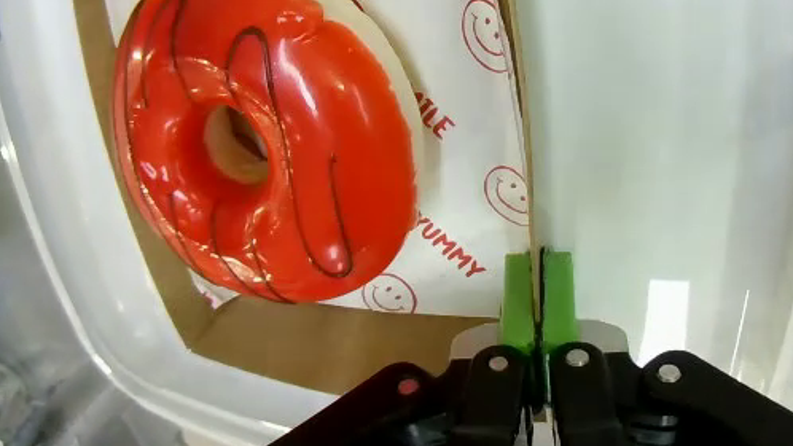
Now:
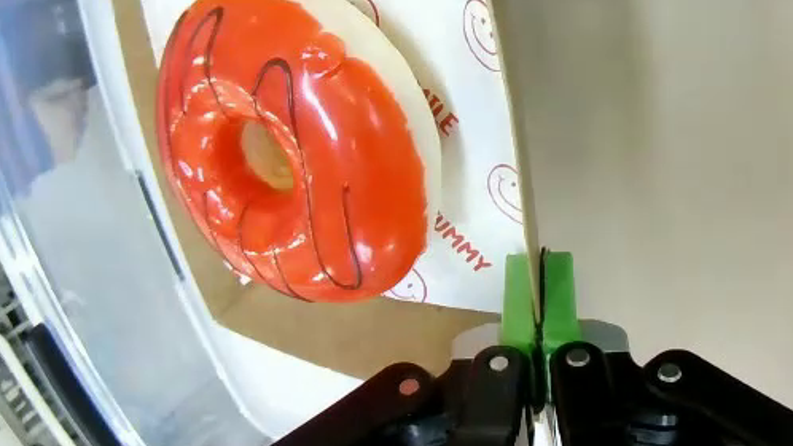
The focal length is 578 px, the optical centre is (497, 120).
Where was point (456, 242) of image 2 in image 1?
moved
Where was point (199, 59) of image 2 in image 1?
moved
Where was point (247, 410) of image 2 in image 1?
[94, 343]
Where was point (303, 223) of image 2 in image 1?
moved
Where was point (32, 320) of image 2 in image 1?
out of view
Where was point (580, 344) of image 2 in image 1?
on the gripper
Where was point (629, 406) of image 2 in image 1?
on the gripper
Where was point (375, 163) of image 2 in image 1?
moved
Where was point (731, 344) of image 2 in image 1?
out of view
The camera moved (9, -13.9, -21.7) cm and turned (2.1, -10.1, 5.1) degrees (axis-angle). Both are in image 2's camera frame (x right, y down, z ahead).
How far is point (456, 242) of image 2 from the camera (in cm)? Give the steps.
In image 1: it moved, so can't triangulate
Estimated depth ~ 15.7 cm
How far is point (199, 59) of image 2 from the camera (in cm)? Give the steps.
In image 1: it moved, so can't triangulate
Estimated depth ~ 12.9 cm
